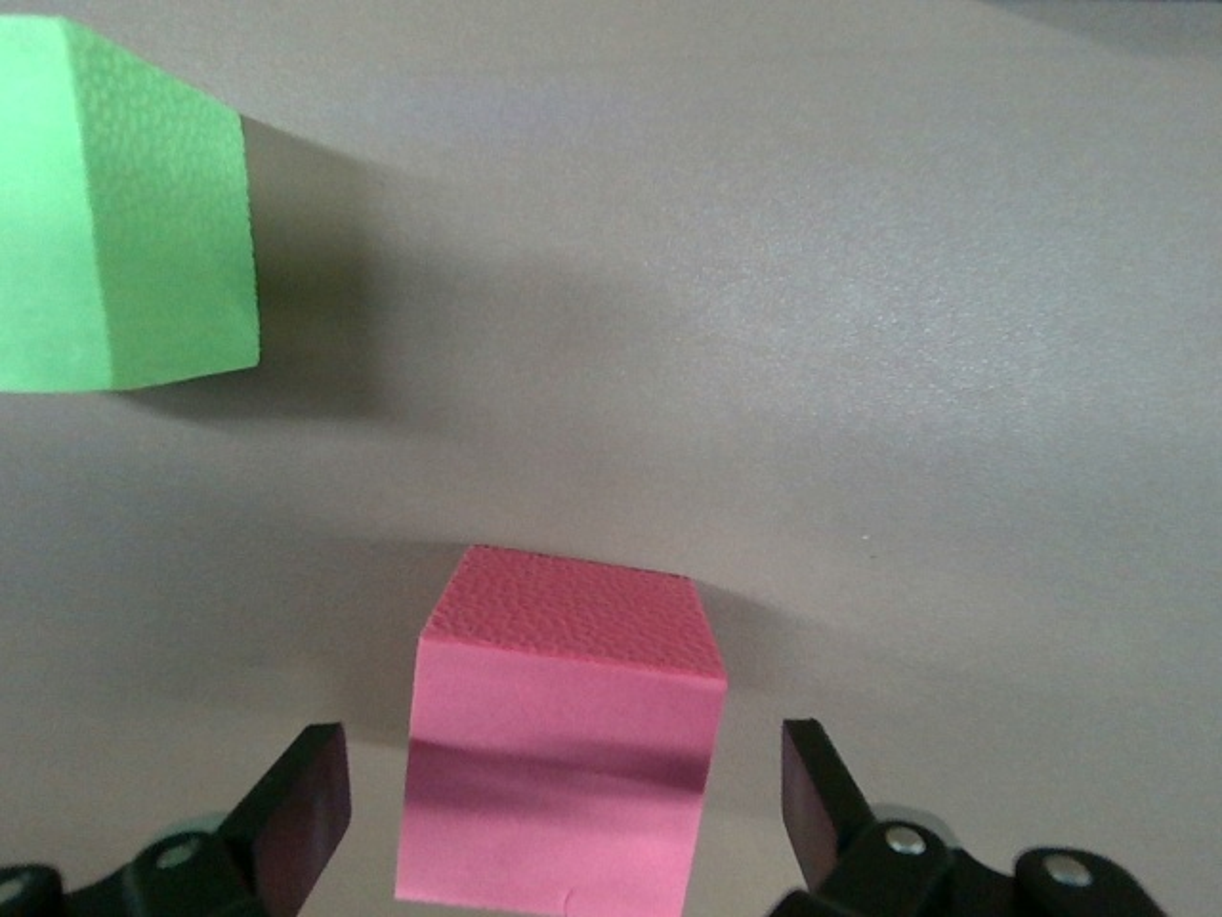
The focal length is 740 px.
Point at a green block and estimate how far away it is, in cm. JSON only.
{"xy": [125, 213], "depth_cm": 13.0}
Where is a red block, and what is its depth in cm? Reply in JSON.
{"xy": [564, 753], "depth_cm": 14.5}
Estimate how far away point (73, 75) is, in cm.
11.7
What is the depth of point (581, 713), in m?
0.144
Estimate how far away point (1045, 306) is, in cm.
18.6
